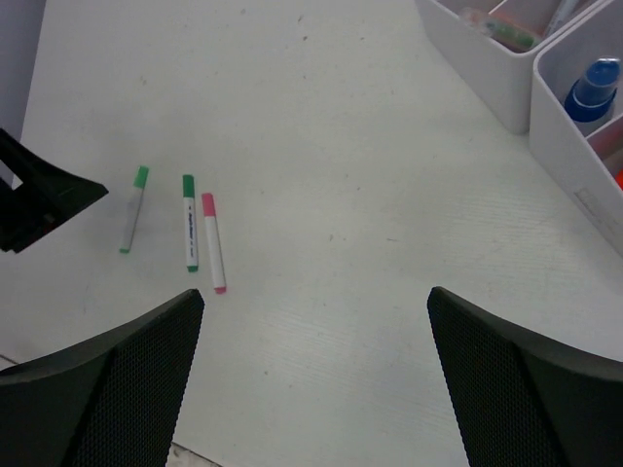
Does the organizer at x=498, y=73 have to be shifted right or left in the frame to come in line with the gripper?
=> left
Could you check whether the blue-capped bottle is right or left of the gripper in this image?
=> right
